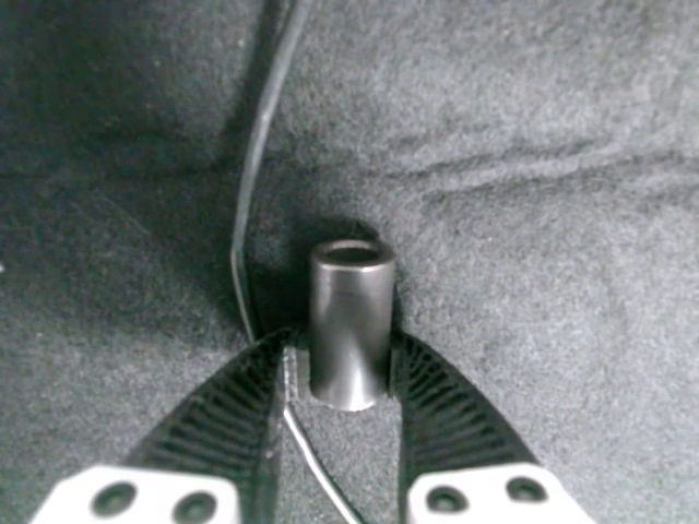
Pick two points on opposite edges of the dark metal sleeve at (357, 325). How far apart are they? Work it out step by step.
Actual size ≈ 2.1 cm
Edge pixels: (309, 325), (391, 325)
Size in the image = 391 - 309 = 82 px
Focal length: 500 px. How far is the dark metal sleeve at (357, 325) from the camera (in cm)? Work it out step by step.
Distance from the camera = focal length × actual size / size in the image = 500 × 2.1 / 82 = 12.8 cm
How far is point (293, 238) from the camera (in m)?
0.147
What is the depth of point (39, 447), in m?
0.171
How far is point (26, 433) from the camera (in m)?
0.170
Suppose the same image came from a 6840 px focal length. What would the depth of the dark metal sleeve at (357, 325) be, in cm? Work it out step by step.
Distance from the camera = focal length × actual size / size in the image = 6840 × 2.1 / 82 = 175.2 cm
